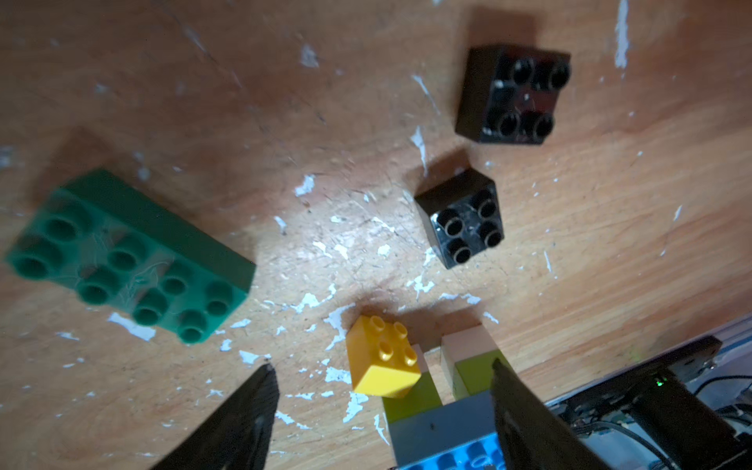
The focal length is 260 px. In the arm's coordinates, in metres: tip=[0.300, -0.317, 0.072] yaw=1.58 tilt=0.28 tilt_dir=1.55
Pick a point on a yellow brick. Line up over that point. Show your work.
Yellow brick: pixel (385, 371)
Spot straight below the gripper: (352, 281)
Error right in the picture ~ 0.009 m
Error up in the picture ~ -0.031 m
Picture right, in the arm's axes = (cos(yaw), sin(yaw)) = (cos(1.58), sin(1.58)) = (-0.009, 1.000)
Picture up, in the arm's axes = (-sin(yaw), cos(yaw)) = (-1.000, -0.009)
Move = error right * picture right + error up * picture up = 0.009 * (-0.009, 1.000) + (-0.031) * (-1.000, -0.009) = (0.031, 0.009) m
New position = tip + move = (0.300, -0.317) + (0.031, 0.009) = (0.331, -0.308) m
Length of the move = sqrt(0.031**2 + 0.009**2) = 0.032 m
Lined up to begin with (within 0.02 m)? 0.032 >= 0.02, so no
